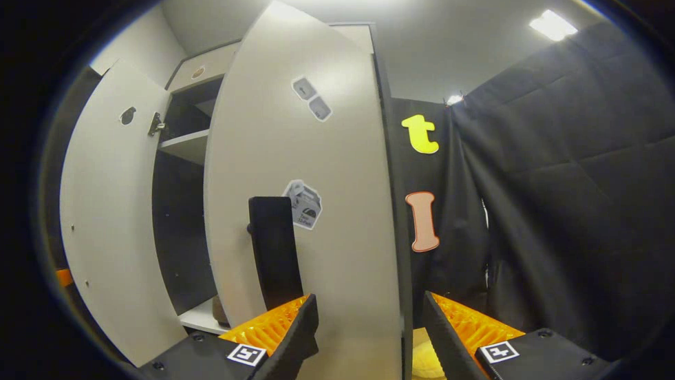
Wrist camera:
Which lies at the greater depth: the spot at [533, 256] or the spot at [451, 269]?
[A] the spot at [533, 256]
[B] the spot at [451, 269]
[B] the spot at [451, 269]

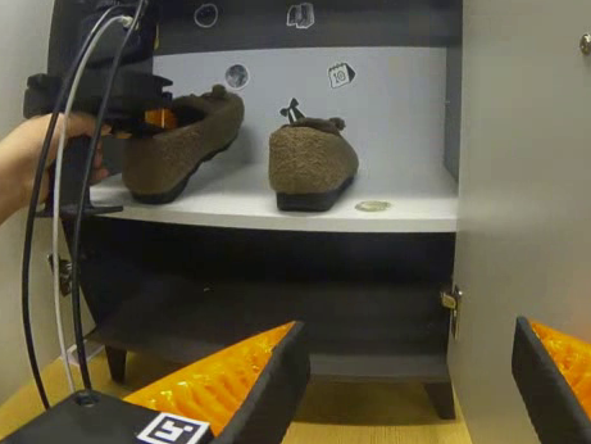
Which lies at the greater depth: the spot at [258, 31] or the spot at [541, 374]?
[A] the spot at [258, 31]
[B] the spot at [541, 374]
[A] the spot at [258, 31]

